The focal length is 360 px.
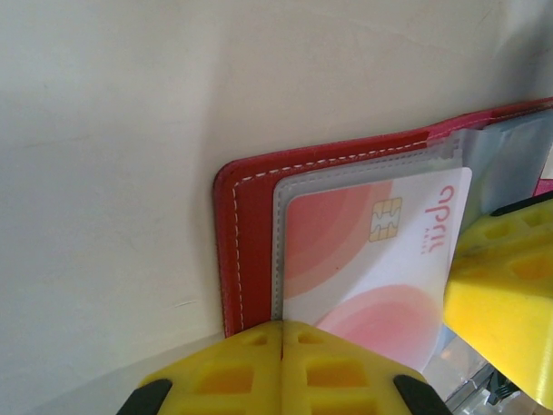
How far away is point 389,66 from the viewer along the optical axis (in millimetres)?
84

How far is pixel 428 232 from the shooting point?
0.330ft

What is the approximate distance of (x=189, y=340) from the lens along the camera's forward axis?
0.262 ft

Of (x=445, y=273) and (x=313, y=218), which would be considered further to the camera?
(x=445, y=273)

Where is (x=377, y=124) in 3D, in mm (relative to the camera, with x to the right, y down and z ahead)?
(25, -21, 90)

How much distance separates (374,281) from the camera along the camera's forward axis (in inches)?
3.87

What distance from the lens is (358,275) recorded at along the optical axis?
94mm

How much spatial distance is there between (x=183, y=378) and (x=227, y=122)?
4.7cm

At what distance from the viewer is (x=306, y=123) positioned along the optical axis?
76 mm

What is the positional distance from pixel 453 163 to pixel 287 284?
57 millimetres

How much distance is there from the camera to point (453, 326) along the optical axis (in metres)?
0.117

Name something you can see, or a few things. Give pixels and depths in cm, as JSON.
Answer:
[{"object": "open card holder", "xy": [244, 234], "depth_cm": 7.3}, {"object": "worktop", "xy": [122, 125], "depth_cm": 5.4}, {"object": "red-and-white credit card", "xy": [367, 261], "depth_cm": 9.3}]

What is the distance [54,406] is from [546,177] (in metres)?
0.223

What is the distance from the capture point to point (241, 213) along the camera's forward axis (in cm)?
7.1

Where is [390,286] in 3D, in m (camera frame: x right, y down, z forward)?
(0.033, 0.023, 0.102)

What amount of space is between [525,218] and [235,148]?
0.361 feet

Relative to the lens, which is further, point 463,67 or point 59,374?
point 463,67
